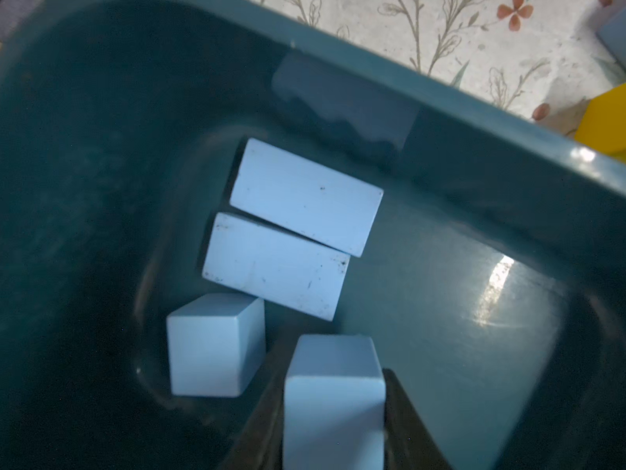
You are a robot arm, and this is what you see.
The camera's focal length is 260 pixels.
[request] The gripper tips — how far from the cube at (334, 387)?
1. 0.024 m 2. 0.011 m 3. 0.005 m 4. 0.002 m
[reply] 1
